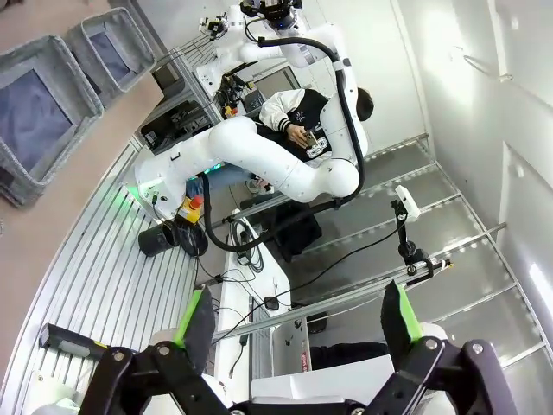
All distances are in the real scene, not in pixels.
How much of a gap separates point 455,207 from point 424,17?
1.94 meters

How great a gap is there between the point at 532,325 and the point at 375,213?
6.820 feet

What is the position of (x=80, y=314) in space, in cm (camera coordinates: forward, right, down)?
(56.8, -43.4, 22.4)

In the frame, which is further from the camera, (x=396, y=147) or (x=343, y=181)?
(x=396, y=147)

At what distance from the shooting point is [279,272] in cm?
158.8

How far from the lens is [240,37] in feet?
5.41

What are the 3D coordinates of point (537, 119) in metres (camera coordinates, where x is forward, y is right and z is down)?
(1.440, 1.646, -0.588)

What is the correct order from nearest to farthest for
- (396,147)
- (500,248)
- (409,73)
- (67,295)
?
(67,295)
(500,248)
(409,73)
(396,147)

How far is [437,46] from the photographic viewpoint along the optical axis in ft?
7.64

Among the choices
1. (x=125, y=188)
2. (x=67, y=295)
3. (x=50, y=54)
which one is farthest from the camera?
(x=125, y=188)

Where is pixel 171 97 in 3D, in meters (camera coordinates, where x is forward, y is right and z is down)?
(1.865, -0.694, -0.745)

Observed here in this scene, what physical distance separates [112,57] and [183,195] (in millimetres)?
500

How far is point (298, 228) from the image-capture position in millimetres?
3095

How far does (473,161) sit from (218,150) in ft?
9.32

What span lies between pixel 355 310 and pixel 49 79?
278.4 centimetres

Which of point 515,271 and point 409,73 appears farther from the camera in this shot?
point 409,73

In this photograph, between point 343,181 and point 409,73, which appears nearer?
point 343,181

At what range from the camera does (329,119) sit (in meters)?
0.84

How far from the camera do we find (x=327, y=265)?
3258mm

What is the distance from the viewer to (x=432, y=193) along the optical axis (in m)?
3.25

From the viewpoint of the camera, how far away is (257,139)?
33.18 inches

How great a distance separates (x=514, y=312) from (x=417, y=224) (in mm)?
1389

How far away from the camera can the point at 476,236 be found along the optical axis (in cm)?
259.0
